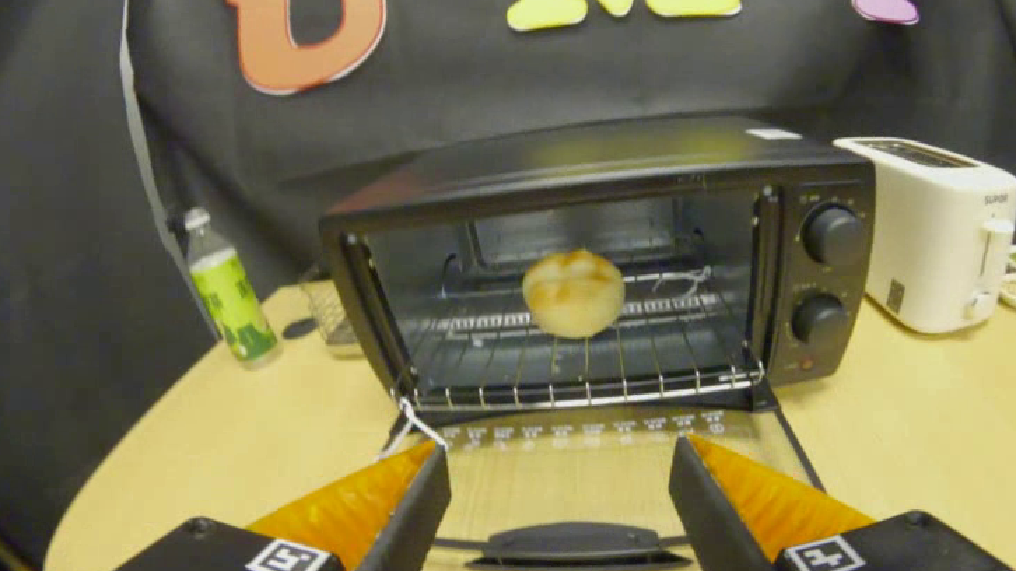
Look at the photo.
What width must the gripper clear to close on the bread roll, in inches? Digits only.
2.5
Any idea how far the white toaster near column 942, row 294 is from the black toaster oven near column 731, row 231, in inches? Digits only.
8.4
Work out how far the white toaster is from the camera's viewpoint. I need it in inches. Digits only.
11.2
